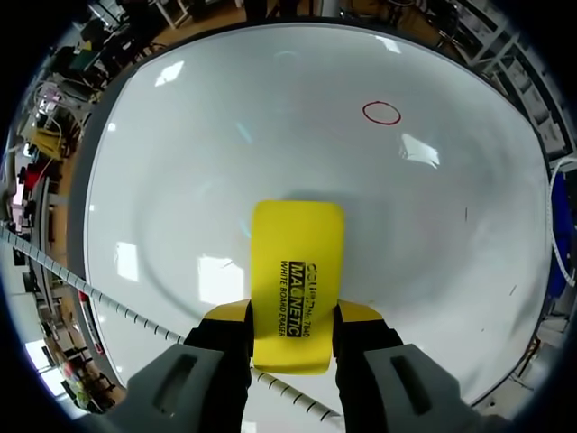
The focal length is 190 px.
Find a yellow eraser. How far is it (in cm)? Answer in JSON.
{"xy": [298, 256], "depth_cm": 9.1}
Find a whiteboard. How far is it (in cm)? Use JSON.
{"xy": [180, 181], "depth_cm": 13.4}
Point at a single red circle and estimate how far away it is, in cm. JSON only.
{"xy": [381, 112], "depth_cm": 12.7}
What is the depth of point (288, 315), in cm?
8.7
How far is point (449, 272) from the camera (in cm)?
11.4
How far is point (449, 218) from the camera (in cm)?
11.8
